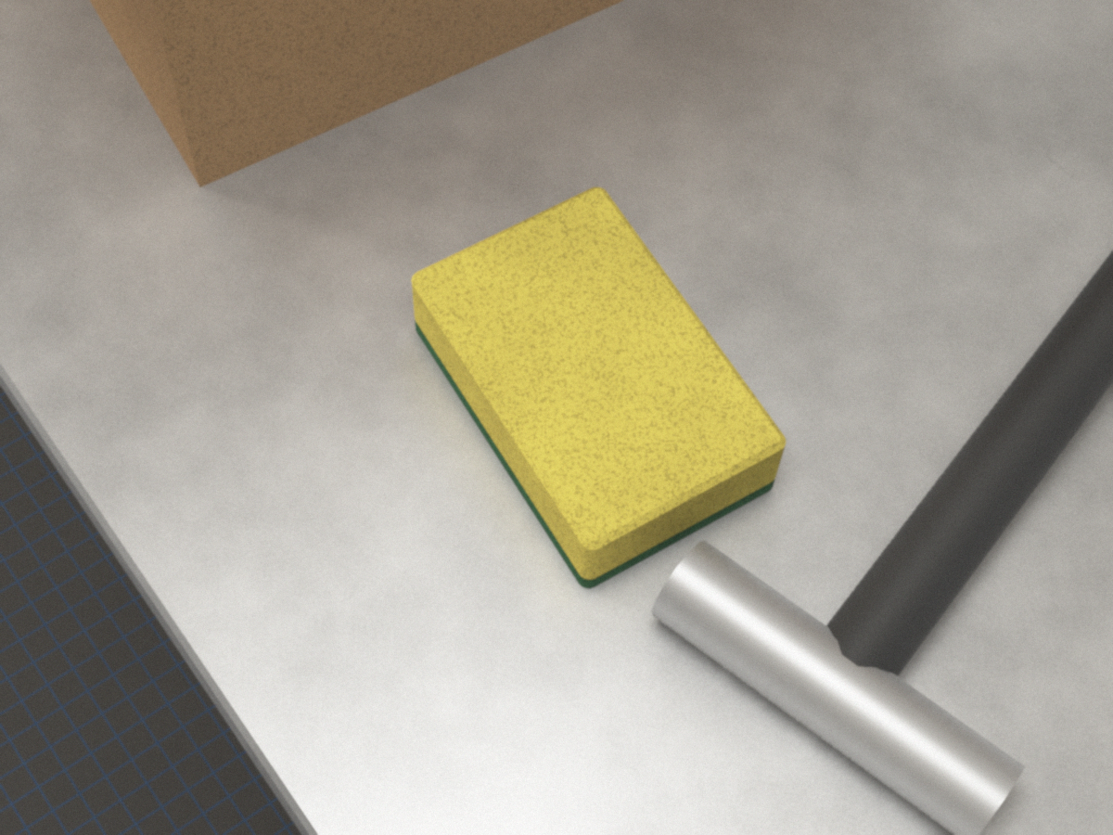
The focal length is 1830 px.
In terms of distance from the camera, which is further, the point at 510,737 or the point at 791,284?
the point at 791,284

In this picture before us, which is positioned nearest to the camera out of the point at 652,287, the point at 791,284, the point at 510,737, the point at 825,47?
the point at 510,737

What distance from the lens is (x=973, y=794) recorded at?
49.8 cm

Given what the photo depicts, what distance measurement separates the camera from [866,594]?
52.7cm

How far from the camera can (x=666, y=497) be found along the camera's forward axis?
53.0 centimetres

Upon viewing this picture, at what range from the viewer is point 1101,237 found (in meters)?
0.61

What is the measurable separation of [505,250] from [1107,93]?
23.1cm

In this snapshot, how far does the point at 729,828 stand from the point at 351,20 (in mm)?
277

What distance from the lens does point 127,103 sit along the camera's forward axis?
0.63 meters

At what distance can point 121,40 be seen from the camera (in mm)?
623

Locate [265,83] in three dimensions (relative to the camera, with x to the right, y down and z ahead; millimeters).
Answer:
(-94, -107, 589)

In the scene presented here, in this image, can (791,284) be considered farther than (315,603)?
Yes

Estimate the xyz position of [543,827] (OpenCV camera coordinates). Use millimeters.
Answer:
(-4, 116, 516)

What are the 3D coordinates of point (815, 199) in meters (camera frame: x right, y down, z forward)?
(0.088, -0.074, 0.618)

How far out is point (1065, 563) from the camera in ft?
1.83

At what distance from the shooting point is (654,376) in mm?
548

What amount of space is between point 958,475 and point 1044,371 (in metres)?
0.05

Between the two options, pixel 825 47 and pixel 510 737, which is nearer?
pixel 510 737

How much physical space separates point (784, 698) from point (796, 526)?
64 mm

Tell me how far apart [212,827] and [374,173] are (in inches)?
28.16

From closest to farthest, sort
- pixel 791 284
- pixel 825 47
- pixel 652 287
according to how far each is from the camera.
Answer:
pixel 652 287 → pixel 791 284 → pixel 825 47

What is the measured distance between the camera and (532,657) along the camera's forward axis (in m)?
0.54

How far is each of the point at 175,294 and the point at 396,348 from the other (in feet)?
0.25
